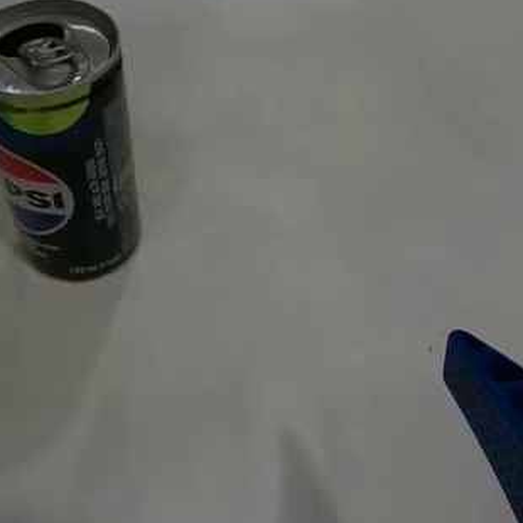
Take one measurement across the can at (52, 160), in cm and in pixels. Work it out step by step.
True span ~ 11.0 cm
Endpoints: (33, 2), (68, 281)
Apparent span = sqrt((68 - 33)**2 + (281 - 2)**2) = 281 px
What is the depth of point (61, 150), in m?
0.214
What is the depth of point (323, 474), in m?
0.220
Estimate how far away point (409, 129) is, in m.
0.335
